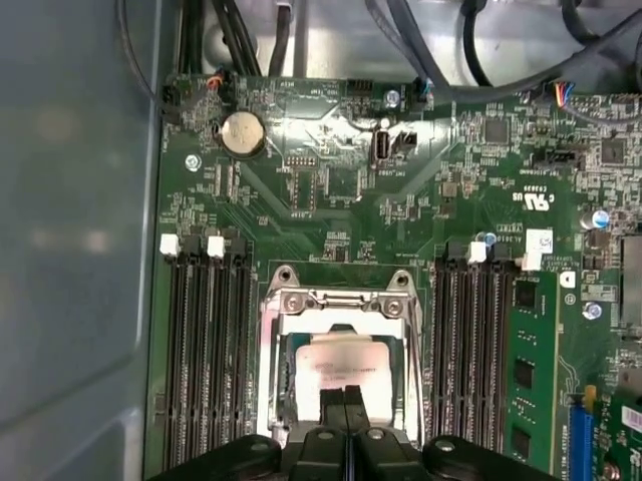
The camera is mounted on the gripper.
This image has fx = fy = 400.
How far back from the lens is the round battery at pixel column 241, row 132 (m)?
0.185
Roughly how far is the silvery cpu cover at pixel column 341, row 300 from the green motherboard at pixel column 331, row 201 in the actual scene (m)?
0.047
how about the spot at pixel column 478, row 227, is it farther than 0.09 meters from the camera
Yes
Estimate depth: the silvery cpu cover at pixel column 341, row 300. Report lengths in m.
0.184
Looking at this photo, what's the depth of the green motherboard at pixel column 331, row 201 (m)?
0.191
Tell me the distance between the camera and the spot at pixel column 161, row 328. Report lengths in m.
0.186
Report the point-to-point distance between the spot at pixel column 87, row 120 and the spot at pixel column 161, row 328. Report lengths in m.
0.096
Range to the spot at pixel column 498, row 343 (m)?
0.184
